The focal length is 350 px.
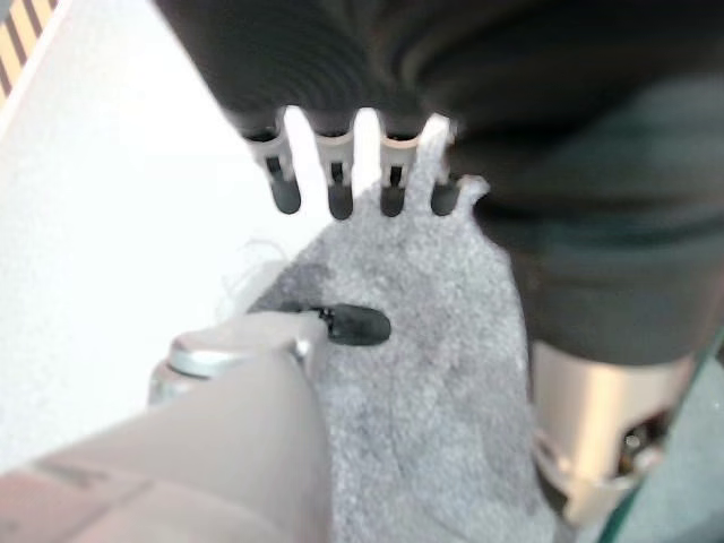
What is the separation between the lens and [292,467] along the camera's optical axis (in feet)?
0.610

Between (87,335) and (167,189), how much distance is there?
0.290 metres

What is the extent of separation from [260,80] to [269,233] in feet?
1.833

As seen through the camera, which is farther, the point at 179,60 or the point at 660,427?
the point at 179,60

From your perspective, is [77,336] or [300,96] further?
[77,336]

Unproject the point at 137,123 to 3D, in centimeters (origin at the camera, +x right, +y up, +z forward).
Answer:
(-41.8, 30.3, 63.8)

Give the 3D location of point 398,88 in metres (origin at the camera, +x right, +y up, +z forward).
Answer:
(0.007, 0.048, 0.084)

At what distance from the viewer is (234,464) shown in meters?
0.157

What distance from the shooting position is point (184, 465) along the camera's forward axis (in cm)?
14.2

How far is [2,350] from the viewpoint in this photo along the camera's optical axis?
1.998 feet

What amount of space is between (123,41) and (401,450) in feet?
2.911

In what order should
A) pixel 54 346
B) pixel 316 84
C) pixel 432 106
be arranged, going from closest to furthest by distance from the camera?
pixel 432 106 → pixel 316 84 → pixel 54 346

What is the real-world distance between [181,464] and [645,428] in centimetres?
15.4

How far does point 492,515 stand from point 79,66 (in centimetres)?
109.3

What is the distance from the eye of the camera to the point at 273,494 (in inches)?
6.22

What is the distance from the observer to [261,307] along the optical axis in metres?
0.621

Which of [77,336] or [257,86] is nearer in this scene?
[257,86]

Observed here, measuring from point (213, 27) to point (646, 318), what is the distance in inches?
4.11

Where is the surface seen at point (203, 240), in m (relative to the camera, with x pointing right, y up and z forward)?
(-0.296, 0.092, 0.631)

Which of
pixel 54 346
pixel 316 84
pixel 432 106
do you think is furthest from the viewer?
pixel 54 346

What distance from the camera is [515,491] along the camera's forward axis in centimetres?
61.5

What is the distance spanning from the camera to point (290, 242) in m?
0.632

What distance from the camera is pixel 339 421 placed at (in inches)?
24.00
